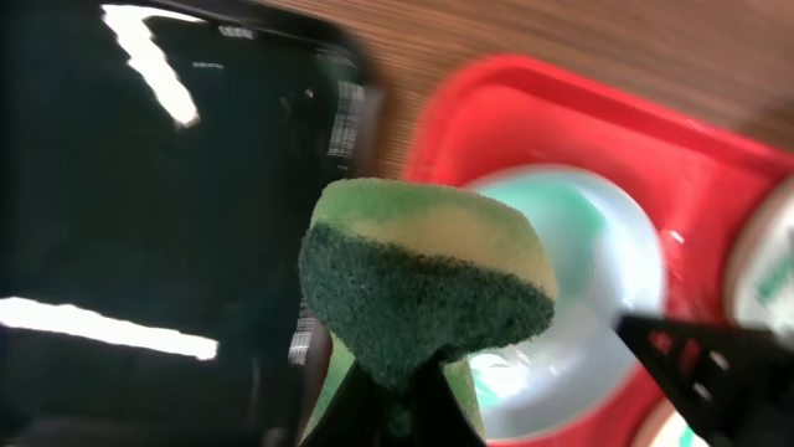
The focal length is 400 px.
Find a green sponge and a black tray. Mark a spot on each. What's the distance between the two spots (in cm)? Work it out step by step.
Green sponge: at (428, 283), depth ~ 7.5 cm
Black tray: at (175, 150), depth ~ 20.3 cm
Offset across the image ~ 12.8 cm
Depth offset = 20.3 - 7.5 = 12.8 cm
Distance = sqrt(offset across the image**2 + depth offset**2) = sqrt(12.8**2 + 12.8**2) = 18.1 cm
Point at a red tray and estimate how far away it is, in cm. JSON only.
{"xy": [516, 113], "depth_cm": 22.9}
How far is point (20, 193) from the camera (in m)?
0.195
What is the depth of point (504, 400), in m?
0.282
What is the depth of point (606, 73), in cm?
23.5
